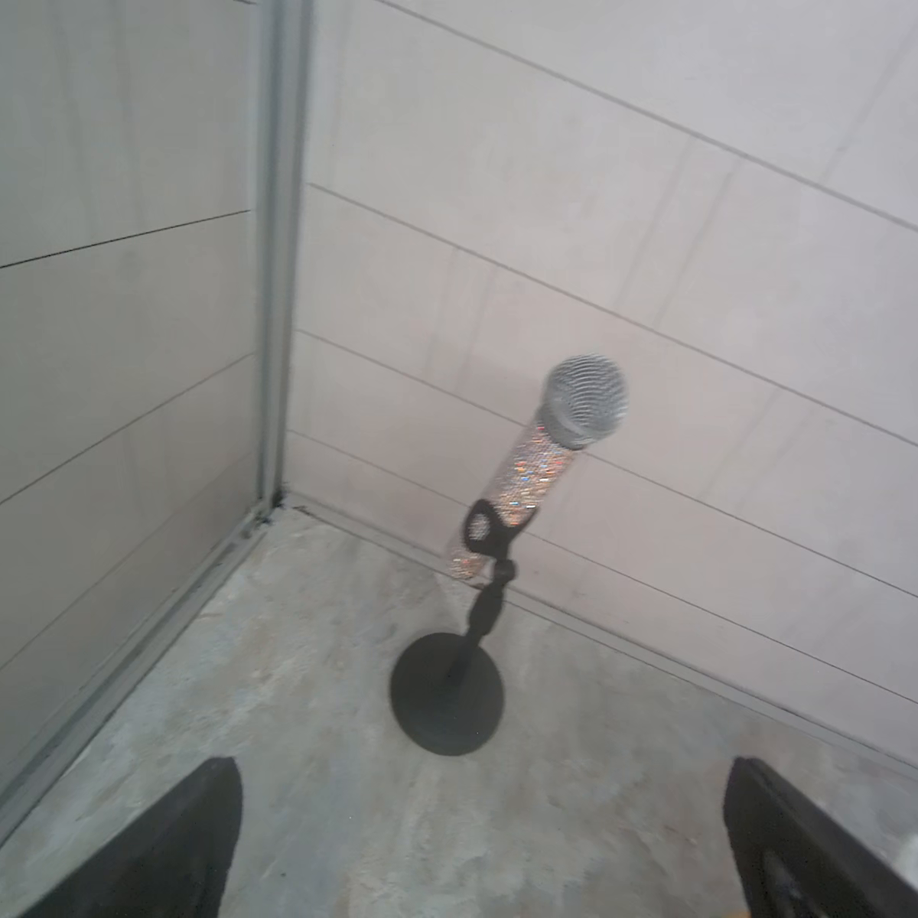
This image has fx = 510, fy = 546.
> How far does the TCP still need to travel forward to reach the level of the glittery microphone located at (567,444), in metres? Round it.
0.24 m.
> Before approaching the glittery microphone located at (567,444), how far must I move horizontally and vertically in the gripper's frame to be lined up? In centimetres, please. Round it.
5 cm right and 5 cm down.
